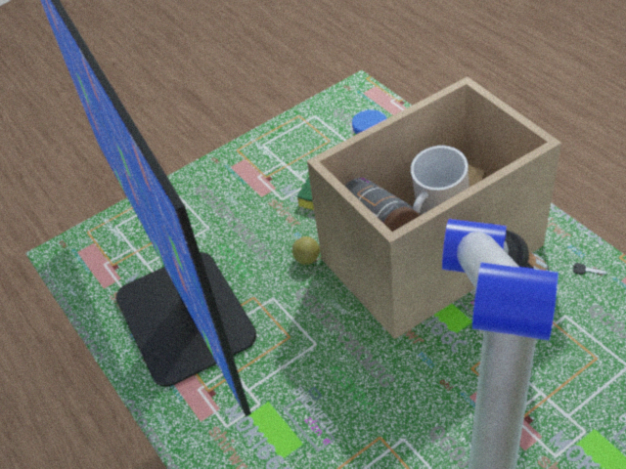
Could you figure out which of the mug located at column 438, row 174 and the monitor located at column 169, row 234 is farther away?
The mug.
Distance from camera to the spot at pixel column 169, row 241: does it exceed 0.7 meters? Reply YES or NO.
YES.
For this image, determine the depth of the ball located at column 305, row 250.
1.28 meters.
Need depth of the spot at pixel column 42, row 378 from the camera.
2.00 meters.
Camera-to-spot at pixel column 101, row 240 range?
1.39 meters.
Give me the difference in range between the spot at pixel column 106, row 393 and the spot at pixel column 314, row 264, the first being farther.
0.64 meters.
